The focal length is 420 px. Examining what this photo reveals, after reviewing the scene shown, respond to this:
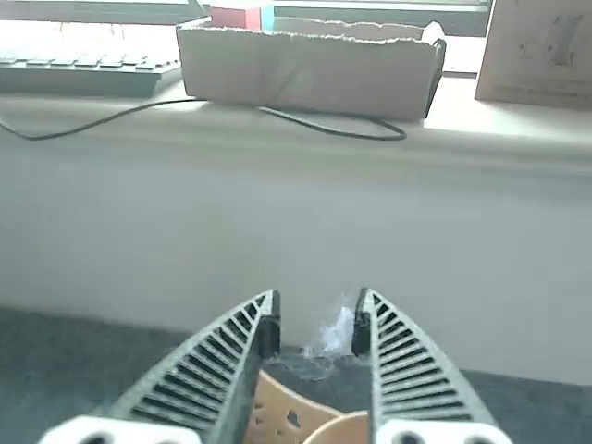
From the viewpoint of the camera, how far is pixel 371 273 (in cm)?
40.5

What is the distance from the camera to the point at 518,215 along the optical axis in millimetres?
346

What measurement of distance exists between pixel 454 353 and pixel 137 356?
1.123 feet

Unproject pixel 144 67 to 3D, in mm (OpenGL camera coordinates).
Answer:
(-121, 116, -313)

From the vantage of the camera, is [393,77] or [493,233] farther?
[493,233]

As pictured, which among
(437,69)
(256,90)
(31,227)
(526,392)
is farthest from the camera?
(31,227)

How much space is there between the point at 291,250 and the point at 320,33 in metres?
0.198

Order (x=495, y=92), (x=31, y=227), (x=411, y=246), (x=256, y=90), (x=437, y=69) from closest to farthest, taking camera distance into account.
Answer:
(x=437, y=69) → (x=256, y=90) → (x=495, y=92) → (x=411, y=246) → (x=31, y=227)

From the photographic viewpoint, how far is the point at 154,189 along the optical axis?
406 mm

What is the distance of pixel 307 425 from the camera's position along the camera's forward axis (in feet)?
0.778

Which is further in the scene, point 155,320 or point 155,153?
point 155,320

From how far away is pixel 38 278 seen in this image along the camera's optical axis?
50.2cm

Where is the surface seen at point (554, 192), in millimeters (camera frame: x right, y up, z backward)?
(196, 23, -331)

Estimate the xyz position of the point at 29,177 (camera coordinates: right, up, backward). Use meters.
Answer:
(-0.284, 0.047, -0.429)

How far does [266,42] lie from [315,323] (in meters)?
0.291

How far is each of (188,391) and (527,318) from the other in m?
0.390

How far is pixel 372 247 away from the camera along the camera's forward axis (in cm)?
39.0

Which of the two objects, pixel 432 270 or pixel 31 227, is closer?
pixel 432 270

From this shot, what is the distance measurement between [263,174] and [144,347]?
0.256 m

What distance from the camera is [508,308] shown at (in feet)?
1.291

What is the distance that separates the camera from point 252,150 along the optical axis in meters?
0.363

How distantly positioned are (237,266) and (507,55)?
1.004 ft

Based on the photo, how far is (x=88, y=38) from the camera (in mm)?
677
